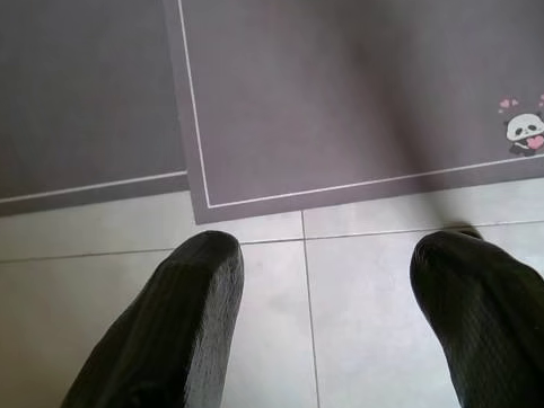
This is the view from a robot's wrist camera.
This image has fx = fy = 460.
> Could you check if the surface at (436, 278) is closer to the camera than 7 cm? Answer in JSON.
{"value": false}
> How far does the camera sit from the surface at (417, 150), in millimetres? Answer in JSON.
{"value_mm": 627}
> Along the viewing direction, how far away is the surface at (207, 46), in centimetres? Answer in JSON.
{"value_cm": 70.2}
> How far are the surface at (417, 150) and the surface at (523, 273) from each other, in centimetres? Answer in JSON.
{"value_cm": 58.6}
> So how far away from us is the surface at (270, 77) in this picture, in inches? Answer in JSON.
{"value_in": 26.7}
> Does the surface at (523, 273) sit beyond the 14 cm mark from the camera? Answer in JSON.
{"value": false}
